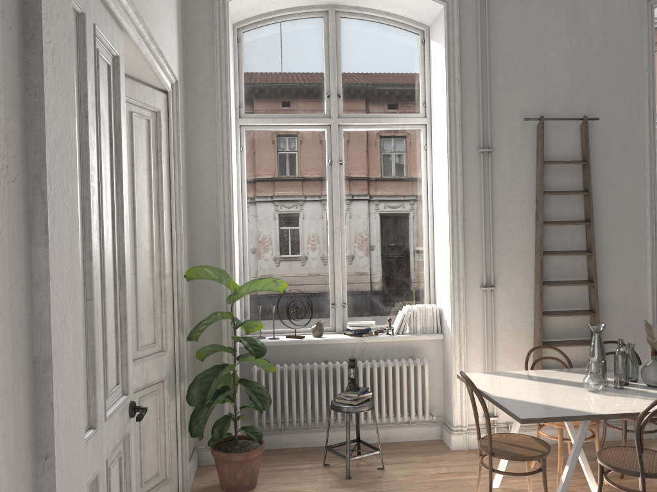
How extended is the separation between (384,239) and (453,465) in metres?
2.00

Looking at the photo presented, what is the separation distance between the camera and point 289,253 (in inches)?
203

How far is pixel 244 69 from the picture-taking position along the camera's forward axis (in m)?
5.11

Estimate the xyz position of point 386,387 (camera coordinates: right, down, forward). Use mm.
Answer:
(503, 1184, 4933)

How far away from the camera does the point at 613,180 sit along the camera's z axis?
4.91 metres

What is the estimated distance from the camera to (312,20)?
5.16 m

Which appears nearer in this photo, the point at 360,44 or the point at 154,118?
the point at 154,118

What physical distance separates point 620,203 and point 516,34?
5.59ft

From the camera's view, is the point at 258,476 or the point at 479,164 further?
the point at 479,164

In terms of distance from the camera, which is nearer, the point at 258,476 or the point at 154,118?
the point at 154,118

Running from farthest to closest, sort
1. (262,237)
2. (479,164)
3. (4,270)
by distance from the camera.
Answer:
(262,237)
(479,164)
(4,270)

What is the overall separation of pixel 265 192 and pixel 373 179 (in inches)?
39.3

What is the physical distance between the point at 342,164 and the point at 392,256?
964mm

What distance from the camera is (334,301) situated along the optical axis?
17.0 feet

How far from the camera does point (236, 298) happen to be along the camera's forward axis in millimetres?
4155

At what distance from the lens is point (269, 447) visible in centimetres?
490

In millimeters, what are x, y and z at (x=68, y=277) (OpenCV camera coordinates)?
(-865, 87, 1896)

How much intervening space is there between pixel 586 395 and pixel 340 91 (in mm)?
3230

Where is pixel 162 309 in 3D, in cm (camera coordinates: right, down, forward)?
(-110, 39, 377)

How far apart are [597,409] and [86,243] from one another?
2.84m

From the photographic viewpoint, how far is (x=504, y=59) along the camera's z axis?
481 centimetres

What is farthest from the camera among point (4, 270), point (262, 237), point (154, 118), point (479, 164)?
point (262, 237)

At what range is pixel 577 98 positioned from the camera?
4.88 m
